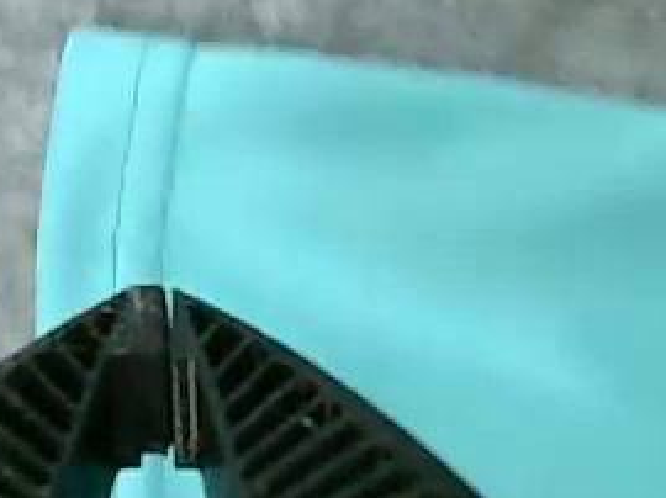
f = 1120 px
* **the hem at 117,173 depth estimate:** 164 mm
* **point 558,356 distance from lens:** 172 mm
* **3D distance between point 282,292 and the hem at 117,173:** 30 mm
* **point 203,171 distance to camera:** 164 mm
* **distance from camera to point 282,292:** 168 mm
